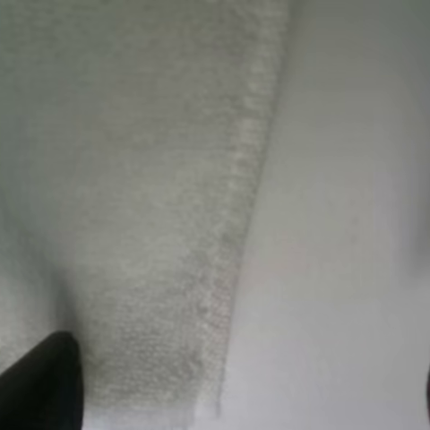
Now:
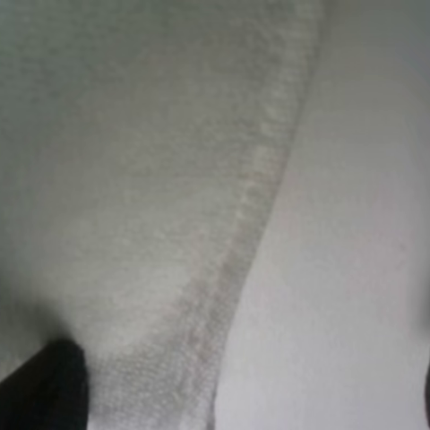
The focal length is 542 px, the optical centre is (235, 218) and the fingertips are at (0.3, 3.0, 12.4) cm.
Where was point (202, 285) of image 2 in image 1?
[203, 256]
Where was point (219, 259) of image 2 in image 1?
[216, 230]
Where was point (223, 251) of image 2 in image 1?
[220, 222]
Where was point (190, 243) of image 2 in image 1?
[188, 214]
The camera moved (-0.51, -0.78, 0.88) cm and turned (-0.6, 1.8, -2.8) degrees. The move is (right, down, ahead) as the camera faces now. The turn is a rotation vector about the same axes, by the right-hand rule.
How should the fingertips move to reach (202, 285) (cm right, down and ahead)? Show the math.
Match in image 1: (203, 256)
Lens distortion: small
With the camera's turn undone = (203, 256) rotated by (0.6, -1.8, 2.8) degrees = (184, 248)
Shift in y = 248 - 285 = -37 px
Pixels from centre = 248 - 218 = 30 px
Depth = (focal length * move down - pixels from centre * move ahead) / shift = (542 * (-0.78) - 30 * 0.88) / (-37) = (-422.76 - 26.4) / (-37) = -449.16 / (-37) = 12.1 cm
Right of the camera = (x - centre x) * depth / focal length = (202 - 235) * 12.1 / 542 = -0.7 cm
Down from the camera = (y - centre y) * depth / focal length = (285 - 218) * 12.1 / 542 = 1.5 cm
Offset = (right, down, depth) - fingertips = (-0.7, 1.5, 12.1) - (0.3, 3.0, 12.4) = (-1.0, -1.5, -0.3) cm
Between the fingers? maybe
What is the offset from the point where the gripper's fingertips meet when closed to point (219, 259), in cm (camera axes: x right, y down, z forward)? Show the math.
Match in image 1: (216, 230)
Lens distortion: small
With the camera's turn undone = (216, 230) rotated by (0.6, -1.8, 2.8) degrees = (199, 223)
Shift in y = 223 - 259 = -36 px
Pixels from centre = 223 - 218 = 5 px
Depth = (focal length * move down - pixels from centre * move ahead) / shift = (542 * (-0.78) - 5 * 0.88) / (-36) = (-422.76 - 4.4) / (-36) = -427.16 / (-36) = 11.9 cm
Right of the camera = (x - centre x) * depth / focal length = (219 - 235) * 11.9 / 542 = -0.4 cm
Down from the camera = (y - centre y) * depth / focal length = (259 - 218) * 11.9 / 542 = 0.9 cm
Offset = (right, down, depth) - fingertips = (-0.4, 0.9, 11.9) - (0.3, 3.0, 12.4) = (-0.7, -2.1, -0.5) cm
Between the fingers? no
